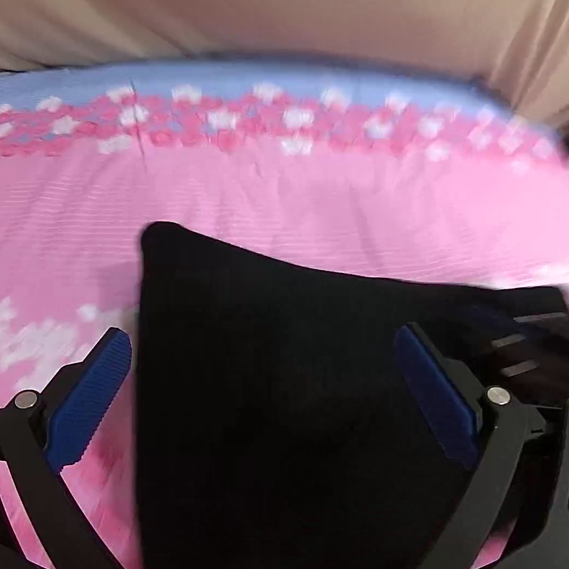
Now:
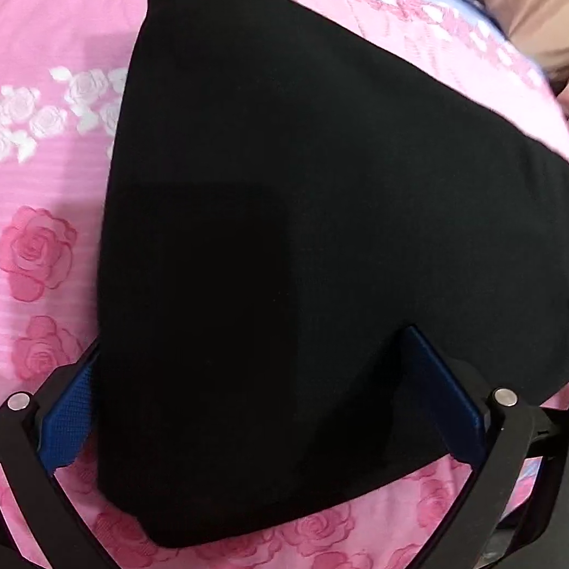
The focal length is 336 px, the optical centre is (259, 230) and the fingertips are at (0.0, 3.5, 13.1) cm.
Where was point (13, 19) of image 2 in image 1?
[37, 235]
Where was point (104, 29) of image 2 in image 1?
[115, 257]
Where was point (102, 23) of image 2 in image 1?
[112, 249]
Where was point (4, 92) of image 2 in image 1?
[45, 326]
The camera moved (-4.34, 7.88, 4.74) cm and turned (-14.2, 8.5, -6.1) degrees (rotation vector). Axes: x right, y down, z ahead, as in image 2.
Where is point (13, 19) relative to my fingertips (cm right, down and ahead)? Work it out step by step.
Same point in image 1: (37, 235)
Lens distortion: too large to triangulate
Depth by eye: about 15.4 cm
Right of the camera: about -17.5 cm
Down from the camera: about -15.1 cm
Offset = (right, down, depth) - fingertips = (-17.5, -15.1, 15.4) - (0.0, 3.5, 13.1) = (-17.5, -18.6, 2.3) cm
Between the fingers? no
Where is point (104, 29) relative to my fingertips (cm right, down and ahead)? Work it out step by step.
Same point in image 1: (115, 257)
Lens distortion: too large to triangulate
Depth by eye: about 16.8 cm
Right of the camera: about -9.8 cm
Down from the camera: about -12.7 cm
Offset = (right, down, depth) - fingertips = (-9.8, -12.7, 16.8) - (0.0, 3.5, 13.1) = (-9.8, -16.2, 3.7) cm
Between the fingers? no
